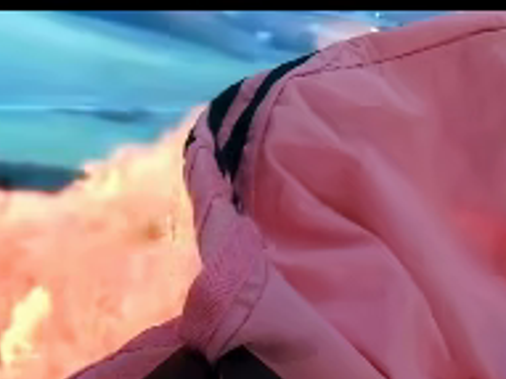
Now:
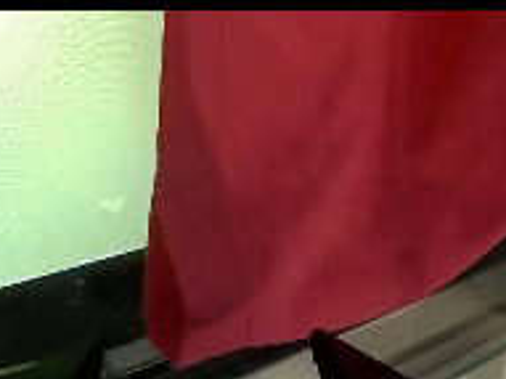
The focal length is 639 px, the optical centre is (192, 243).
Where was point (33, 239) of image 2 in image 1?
out of view
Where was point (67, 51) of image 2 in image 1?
out of view
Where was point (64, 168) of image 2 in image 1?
out of view
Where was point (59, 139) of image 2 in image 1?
out of view
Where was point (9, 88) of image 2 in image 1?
out of view
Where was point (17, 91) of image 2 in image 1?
out of view
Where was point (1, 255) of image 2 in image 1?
out of view
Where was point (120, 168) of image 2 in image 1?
out of view
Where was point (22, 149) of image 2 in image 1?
out of view
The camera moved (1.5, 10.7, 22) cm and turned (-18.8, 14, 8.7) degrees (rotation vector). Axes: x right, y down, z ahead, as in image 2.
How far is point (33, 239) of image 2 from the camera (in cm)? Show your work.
In image 1: out of view, so can't triangulate
Depth ≈ 18.4 cm
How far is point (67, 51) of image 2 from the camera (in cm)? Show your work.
In image 1: out of view, so can't triangulate
Depth ≈ 17.2 cm
